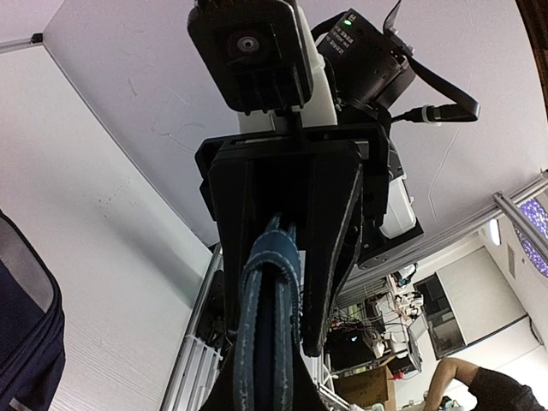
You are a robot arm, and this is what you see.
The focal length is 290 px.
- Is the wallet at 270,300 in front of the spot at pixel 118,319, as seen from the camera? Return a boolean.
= True
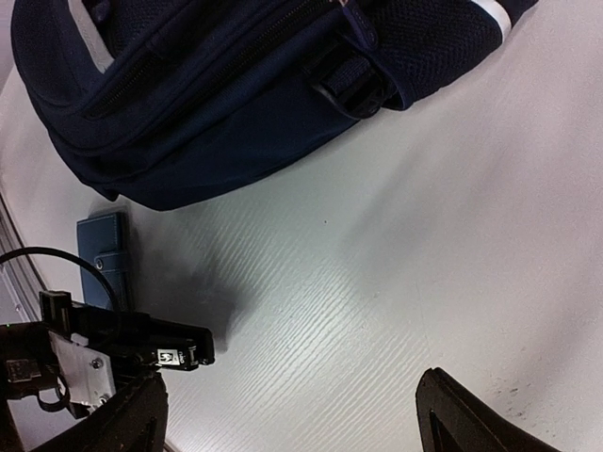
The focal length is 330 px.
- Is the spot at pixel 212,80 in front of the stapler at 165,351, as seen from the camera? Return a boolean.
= True
